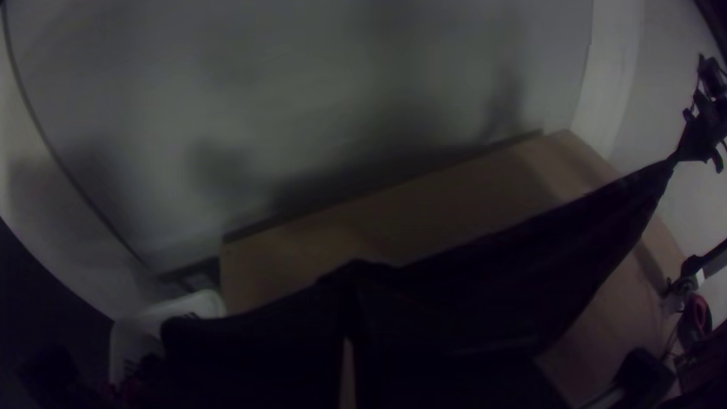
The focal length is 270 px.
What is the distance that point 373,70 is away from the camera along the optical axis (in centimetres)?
57.0

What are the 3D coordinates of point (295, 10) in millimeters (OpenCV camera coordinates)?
(-129, -389, 425)

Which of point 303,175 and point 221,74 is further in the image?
point 303,175

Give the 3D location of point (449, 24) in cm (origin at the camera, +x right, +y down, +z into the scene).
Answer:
(21.9, -44.3, 53.5)

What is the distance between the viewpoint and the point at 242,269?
1.809ft

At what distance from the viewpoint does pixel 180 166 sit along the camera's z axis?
55.0cm

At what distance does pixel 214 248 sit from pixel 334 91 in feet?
1.956

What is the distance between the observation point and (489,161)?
699 millimetres

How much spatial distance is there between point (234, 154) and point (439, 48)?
1.861ft

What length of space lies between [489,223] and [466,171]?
18.1 centimetres

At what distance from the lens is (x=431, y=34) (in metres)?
0.542

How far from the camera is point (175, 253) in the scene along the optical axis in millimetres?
713

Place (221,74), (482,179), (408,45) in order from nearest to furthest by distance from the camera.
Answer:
1. (221,74)
2. (408,45)
3. (482,179)

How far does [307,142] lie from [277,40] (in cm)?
26.1

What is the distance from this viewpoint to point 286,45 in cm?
47.0

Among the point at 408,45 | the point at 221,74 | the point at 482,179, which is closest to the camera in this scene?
the point at 221,74

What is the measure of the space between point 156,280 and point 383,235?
2.803ft

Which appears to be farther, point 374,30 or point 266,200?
point 266,200

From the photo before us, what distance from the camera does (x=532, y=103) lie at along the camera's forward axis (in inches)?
30.92

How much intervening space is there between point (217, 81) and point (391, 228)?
1.617ft

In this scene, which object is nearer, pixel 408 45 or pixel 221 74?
pixel 221 74

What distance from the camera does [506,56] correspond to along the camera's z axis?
0.636 m

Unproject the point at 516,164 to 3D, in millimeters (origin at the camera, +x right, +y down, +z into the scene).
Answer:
(440, -117, 680)
